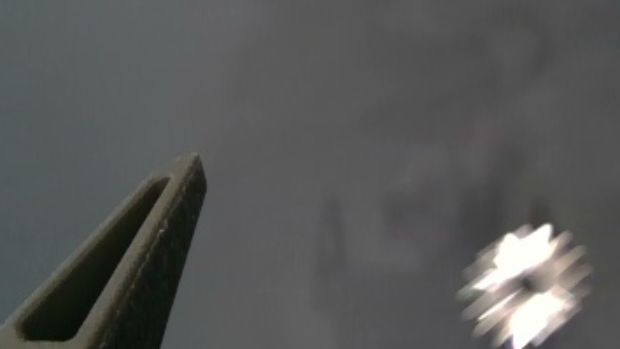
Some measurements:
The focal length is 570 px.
Prompt: For this image, determine the depth of the spot at pixel 81,6.
A: 16.4 centimeters
B: 72.1 centimeters
C: 151.3 centimeters
D: 34.3 centimeters
Response: D

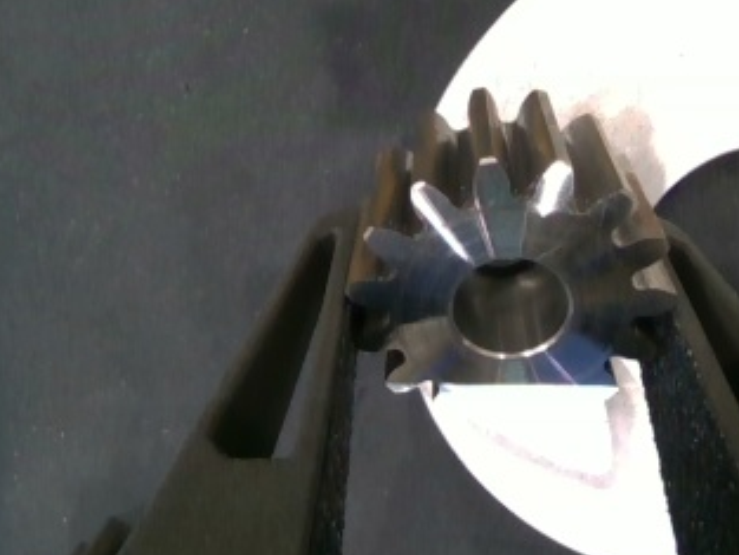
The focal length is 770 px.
Prompt: For this image, determine the depth of the spot at pixel 674,440.
A: 9.4 centimeters
B: 4.9 centimeters
Response: A

